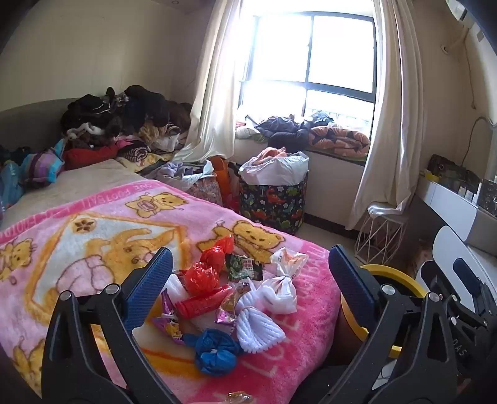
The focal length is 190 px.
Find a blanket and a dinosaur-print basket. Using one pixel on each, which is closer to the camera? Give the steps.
Blanket: at (90, 246), depth ≈ 34.2 cm
Dinosaur-print basket: at (276, 208), depth ≈ 132.7 cm
Depths: 34.2 < 132.7
Closer: blanket
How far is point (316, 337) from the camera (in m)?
0.25
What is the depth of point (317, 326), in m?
0.27
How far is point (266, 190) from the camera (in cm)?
130.6
